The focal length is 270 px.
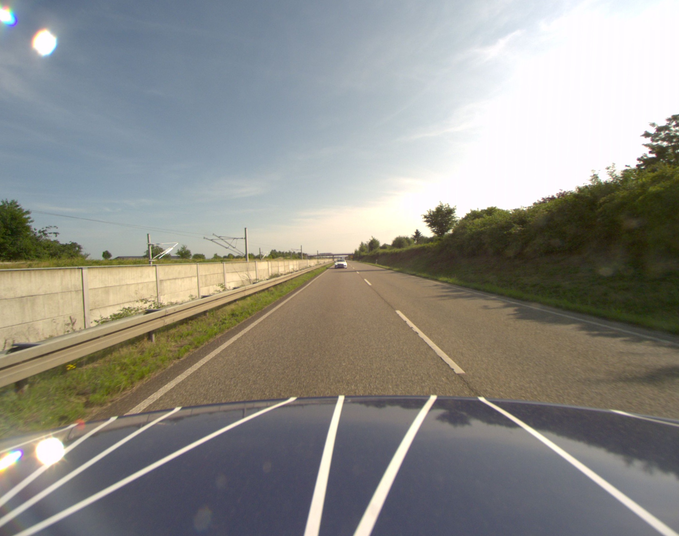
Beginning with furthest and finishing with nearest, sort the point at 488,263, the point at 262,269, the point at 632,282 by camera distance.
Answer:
the point at 262,269, the point at 488,263, the point at 632,282

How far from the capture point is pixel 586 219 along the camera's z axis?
13020 millimetres

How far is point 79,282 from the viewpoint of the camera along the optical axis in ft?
41.9

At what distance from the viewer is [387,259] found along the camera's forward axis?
56.6m

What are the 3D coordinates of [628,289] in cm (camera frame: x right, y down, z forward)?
(883, 64, 824)

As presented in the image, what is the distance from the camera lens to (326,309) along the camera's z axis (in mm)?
9020

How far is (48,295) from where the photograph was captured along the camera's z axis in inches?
450

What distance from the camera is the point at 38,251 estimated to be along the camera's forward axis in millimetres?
46682

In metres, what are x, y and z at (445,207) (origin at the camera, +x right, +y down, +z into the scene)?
(13.73, -7.74, 34.60)

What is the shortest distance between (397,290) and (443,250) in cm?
2135

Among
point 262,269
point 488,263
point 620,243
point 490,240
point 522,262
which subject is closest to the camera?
point 620,243

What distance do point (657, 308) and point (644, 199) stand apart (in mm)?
4228

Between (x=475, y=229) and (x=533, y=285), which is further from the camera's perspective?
(x=475, y=229)

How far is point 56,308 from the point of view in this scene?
11716 millimetres

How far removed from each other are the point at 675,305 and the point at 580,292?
99.9 inches

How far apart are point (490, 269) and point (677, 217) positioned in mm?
8764

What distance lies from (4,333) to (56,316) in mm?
1780

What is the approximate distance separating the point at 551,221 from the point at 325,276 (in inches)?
647

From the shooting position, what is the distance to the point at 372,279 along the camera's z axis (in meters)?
18.1

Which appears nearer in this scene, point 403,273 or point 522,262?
point 522,262

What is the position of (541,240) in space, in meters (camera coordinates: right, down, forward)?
(11.11, -1.51, 14.77)

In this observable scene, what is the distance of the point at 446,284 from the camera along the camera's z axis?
13.3m

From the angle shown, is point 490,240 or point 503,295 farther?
point 490,240
